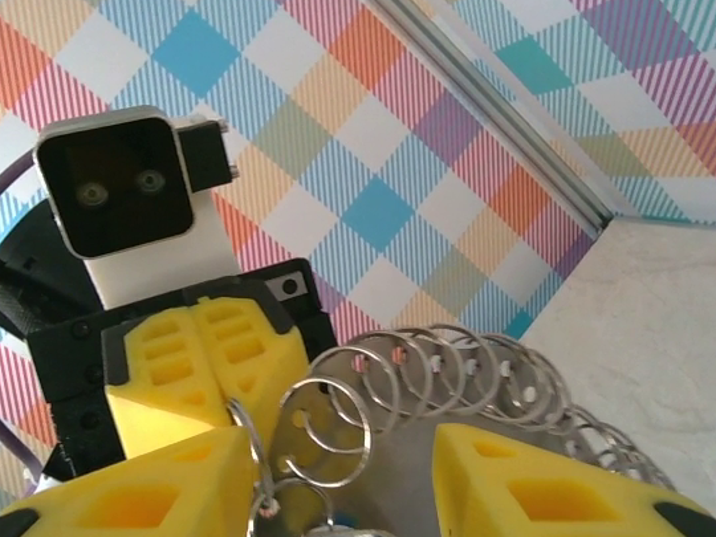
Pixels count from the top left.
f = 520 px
1. what depth is the surface at (x=302, y=27) at
A: 6 inches
B: 14 inches
C: 29 inches
D: 3 inches
C
2. Compute the depth of the surface at (x=468, y=513) in camera coordinates.
A: 3 inches
B: 4 inches
A
3. Which sits further from the lens, the surface at (x=694, y=435) or the surface at (x=402, y=190)?
A: the surface at (x=694, y=435)
B: the surface at (x=402, y=190)
B
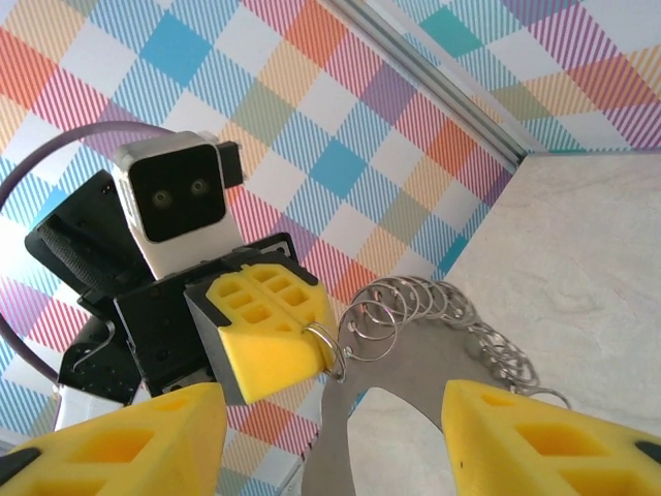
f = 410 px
4. what depth is the surface at (x=446, y=130) at
A: 33 inches
B: 17 inches
C: 4 inches
D: 9 inches
A
5. Compute the depth of the surface at (x=526, y=354) in camera coordinates.
A: 11 inches
B: 43 inches
C: 22 inches
C
6. Which sits further from the lens, the surface at (x=350, y=67) or the surface at (x=571, y=306)?
A: the surface at (x=571, y=306)
B: the surface at (x=350, y=67)
B
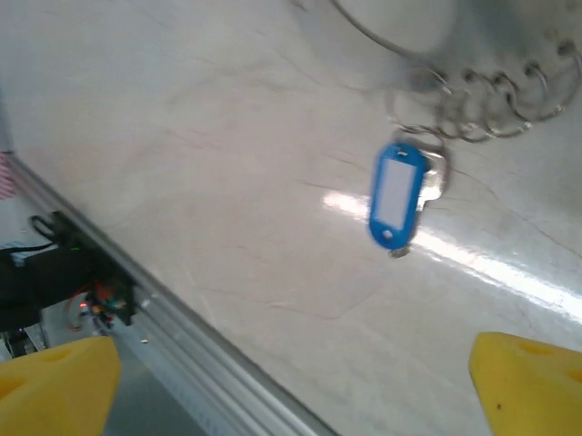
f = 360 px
7. what depth is the surface at (x=438, y=322) at
A: 6 inches
B: 27 inches
C: 13 inches
D: 56 inches
A
8. Compute the depth of the surface at (x=235, y=405) in camera coordinates.
A: 87 inches
B: 12 inches
C: 45 inches
D: 23 inches
B
9. Which sits further from the lens, the surface at (x=266, y=338) or the blue-tagged key at pixel (x=397, y=195)?
A: the blue-tagged key at pixel (x=397, y=195)
B: the surface at (x=266, y=338)
B
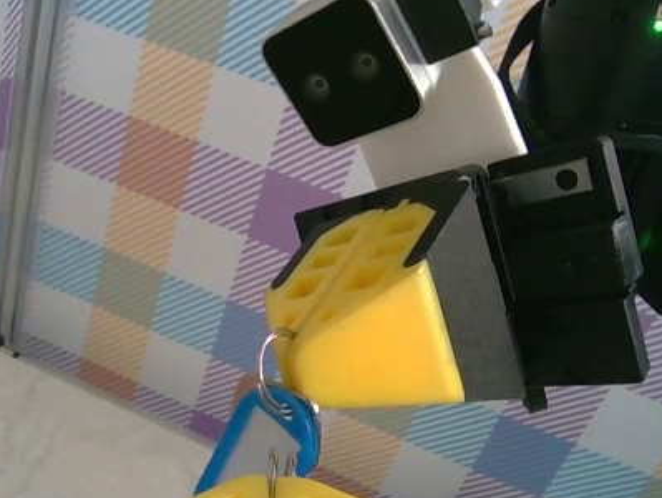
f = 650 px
10. what depth is the key tag at pixel (x=266, y=439) at
A: 3 inches
B: 19 inches
C: 10 inches
D: 6 inches
D
11. Compute the depth of the surface at (x=38, y=427) in camera coordinates.
A: 13 inches
B: 61 inches
C: 28 inches
D: 6 inches
C
12. Which sits further from the lens, the surface at (x=136, y=32) or the surface at (x=576, y=88)?
A: the surface at (x=576, y=88)
B: the surface at (x=136, y=32)
B
